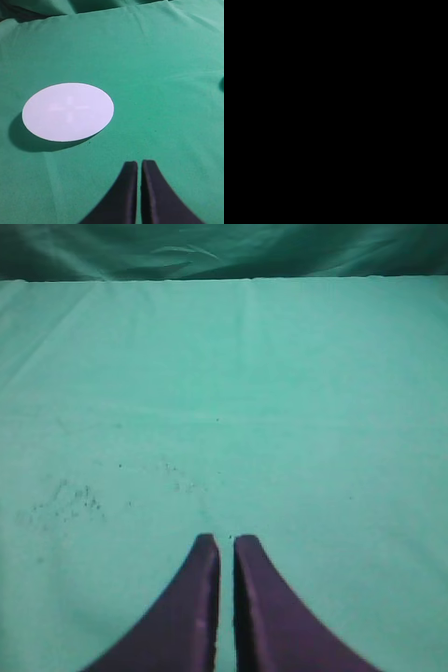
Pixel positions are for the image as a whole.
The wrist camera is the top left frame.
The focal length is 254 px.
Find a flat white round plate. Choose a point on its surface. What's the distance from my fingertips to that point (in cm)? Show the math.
Where the fingertips would meet: at (140, 180), depth ≈ 12.0 cm
Flat white round plate: at (68, 111), depth ≈ 34.0 cm
Ahead = object depth - fingertip depth = 34.0 - 12.0 = 22.0 cm
Right of the fingertips ≈ -9.3 cm
Down from the fingertips ≈ -3.4 cm
Straight-line distance = sqrt(ahead^2 + right^2 + down^2) = sqrt(22.0^2 + (-9.3)^2 + (-3.4)^2) = 24.1 cm
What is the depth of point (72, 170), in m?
0.276
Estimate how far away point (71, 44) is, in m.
0.513
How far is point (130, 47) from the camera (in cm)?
48.7
